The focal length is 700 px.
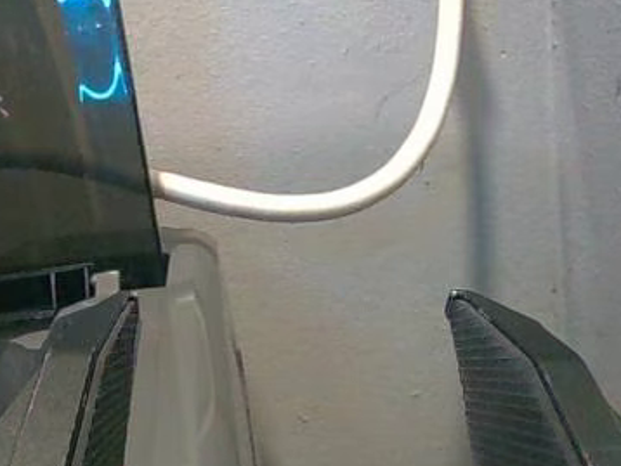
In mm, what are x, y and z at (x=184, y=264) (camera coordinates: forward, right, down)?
(405, -74, 18)

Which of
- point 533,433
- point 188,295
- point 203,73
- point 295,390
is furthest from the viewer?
point 295,390

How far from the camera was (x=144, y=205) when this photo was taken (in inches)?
15.89

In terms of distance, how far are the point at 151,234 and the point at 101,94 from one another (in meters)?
0.087

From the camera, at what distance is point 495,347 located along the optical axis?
0.327 ft

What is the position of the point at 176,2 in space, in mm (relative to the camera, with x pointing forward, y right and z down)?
(552, -108, -186)

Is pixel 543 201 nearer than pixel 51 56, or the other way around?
pixel 51 56

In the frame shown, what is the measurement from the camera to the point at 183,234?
43.7 centimetres

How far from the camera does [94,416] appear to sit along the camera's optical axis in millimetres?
77

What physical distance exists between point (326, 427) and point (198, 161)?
0.269 metres

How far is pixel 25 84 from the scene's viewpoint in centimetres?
38.1

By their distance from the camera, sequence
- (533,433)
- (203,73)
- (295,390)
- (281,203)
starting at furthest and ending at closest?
(295,390)
(203,73)
(281,203)
(533,433)

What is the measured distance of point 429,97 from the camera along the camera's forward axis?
0.449m

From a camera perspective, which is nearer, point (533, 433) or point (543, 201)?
point (533, 433)

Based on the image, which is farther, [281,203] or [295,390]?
[295,390]

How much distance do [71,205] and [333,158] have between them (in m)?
0.258

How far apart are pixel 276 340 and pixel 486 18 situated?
1.055ft

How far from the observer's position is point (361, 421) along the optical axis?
25.72 inches

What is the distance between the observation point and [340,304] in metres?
0.625

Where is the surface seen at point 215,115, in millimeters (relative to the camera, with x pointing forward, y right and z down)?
(575, -79, -98)

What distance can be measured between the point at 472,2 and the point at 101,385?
56.4 centimetres

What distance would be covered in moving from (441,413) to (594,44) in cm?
34.1

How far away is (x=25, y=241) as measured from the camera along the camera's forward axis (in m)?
0.402
